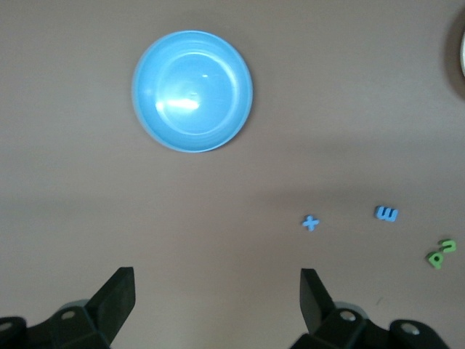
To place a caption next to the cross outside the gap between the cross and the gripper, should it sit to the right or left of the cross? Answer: right
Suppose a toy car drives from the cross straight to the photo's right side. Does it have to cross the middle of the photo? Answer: no
